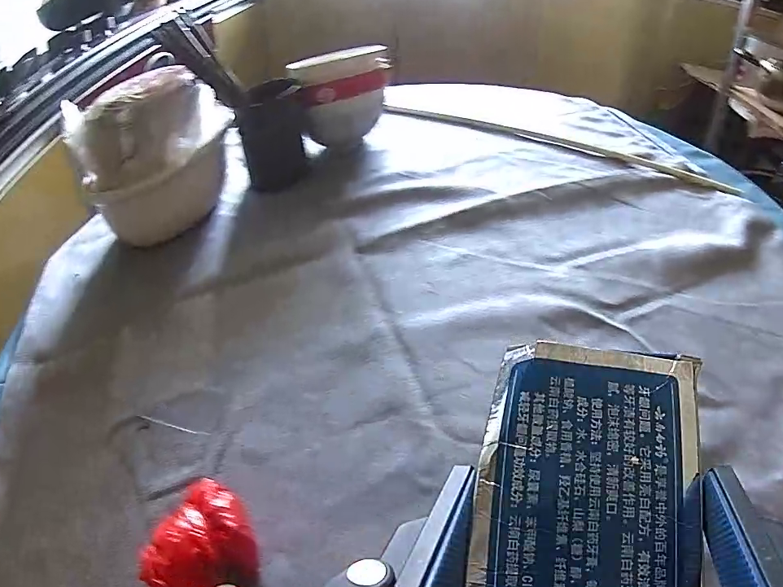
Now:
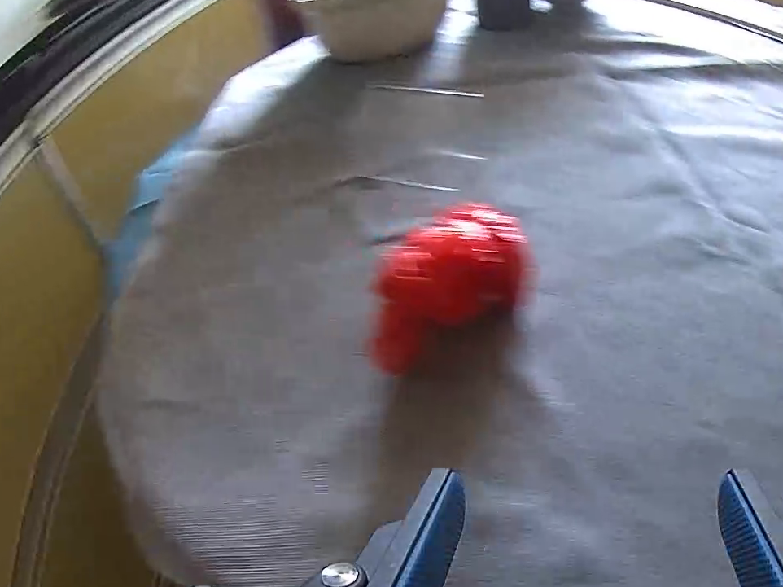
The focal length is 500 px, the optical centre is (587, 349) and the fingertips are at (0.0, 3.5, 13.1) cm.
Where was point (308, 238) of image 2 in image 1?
[105, 486]
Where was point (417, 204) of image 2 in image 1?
[179, 451]
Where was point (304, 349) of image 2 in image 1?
out of view
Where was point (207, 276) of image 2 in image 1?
[40, 520]
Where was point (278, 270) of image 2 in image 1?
[89, 520]
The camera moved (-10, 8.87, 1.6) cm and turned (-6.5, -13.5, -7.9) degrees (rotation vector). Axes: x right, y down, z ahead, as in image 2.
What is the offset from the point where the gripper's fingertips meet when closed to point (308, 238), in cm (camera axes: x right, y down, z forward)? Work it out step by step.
Match in image 1: (105, 486)
Lens distortion: too large to triangulate
Depth ≈ 25.9 cm
Right of the camera ≈ -16.6 cm
Down from the camera ≈ -6.6 cm
Offset = (right, down, depth) - fingertips = (-16.6, -6.6, 25.9) - (0.0, 3.5, 13.1) = (-16.6, -10.1, 12.8) cm
Between the fingers? no
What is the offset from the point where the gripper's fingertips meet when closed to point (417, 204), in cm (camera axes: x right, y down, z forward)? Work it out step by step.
Match in image 1: (179, 451)
Lens distortion: too large to triangulate
Depth ≈ 27.7 cm
Right of the camera ≈ -10.2 cm
Down from the camera ≈ -8.6 cm
Offset = (right, down, depth) - fingertips = (-10.2, -8.6, 27.7) - (0.0, 3.5, 13.1) = (-10.2, -12.1, 14.6) cm
Between the fingers? no
